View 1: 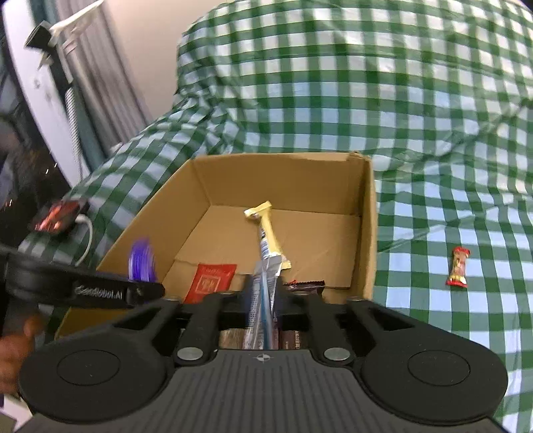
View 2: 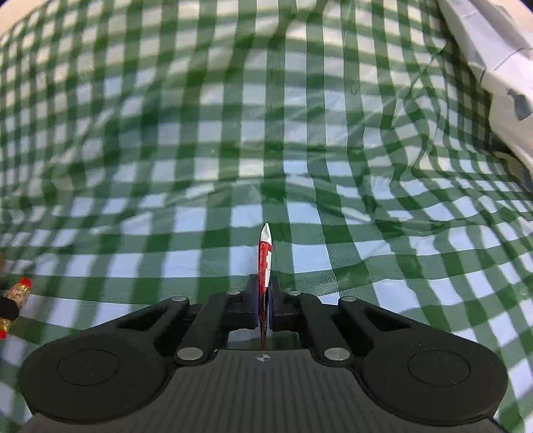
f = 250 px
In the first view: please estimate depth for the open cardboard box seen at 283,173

about 35.4 centimetres

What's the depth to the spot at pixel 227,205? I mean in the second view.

about 26.6 centimetres

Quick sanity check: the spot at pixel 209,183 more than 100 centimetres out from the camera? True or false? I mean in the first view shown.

false

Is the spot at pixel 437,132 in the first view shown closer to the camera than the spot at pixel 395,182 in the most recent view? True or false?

false

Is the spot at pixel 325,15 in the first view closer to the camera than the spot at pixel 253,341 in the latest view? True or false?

false

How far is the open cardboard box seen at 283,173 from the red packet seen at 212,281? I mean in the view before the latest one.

about 18.1 centimetres

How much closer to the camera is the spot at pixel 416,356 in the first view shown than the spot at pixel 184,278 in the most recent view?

15.1 centimetres

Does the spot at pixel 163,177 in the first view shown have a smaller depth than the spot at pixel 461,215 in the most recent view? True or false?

false

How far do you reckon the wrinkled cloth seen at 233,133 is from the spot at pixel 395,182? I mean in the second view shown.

about 22.9 centimetres

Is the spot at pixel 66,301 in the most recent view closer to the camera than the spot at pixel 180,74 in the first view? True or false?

true

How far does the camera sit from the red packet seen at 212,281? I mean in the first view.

about 31.7 centimetres

